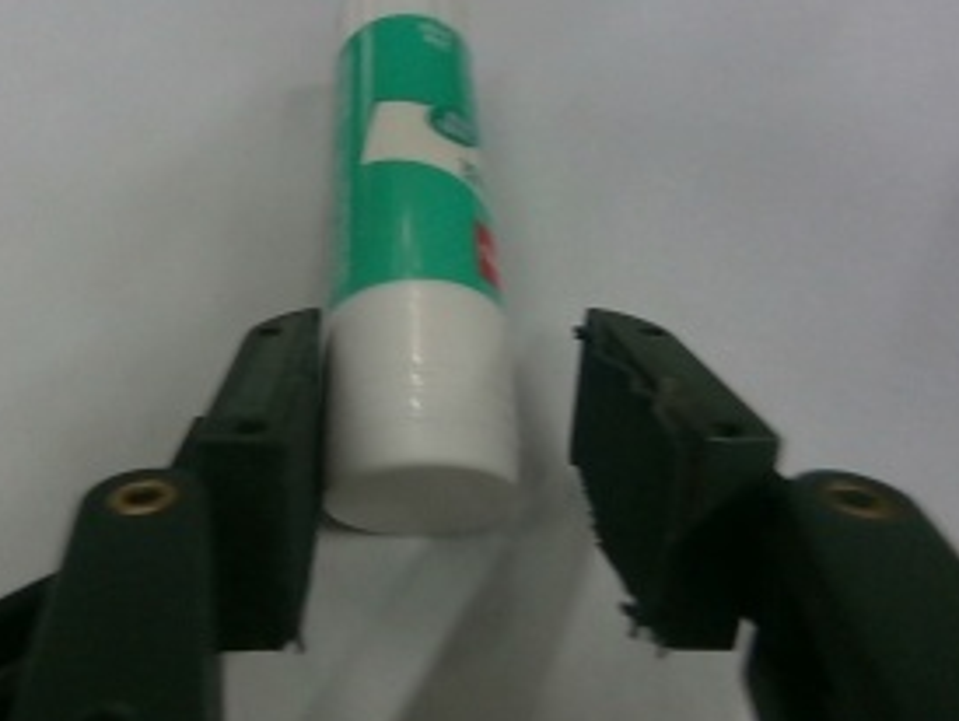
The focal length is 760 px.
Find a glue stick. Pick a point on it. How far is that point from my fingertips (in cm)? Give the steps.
Where the fingertips would meet: at (446, 397), depth ≈ 11.4 cm
Glue stick: at (421, 421), depth ≈ 8.9 cm
Ahead = object depth - fingertip depth = 8.9 - 11.4 = -2.5 cm
Right of the fingertips ≈ -0.5 cm
Down from the fingertips ≈ 0.1 cm
Straight-line distance = sqrt(ahead^2 + right^2 + down^2) = sqrt((-2.5)^2 + (-0.5)^2 + 0.1^2) = 2.6 cm
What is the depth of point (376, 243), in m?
0.104
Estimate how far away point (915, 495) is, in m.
0.113
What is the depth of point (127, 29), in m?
0.161
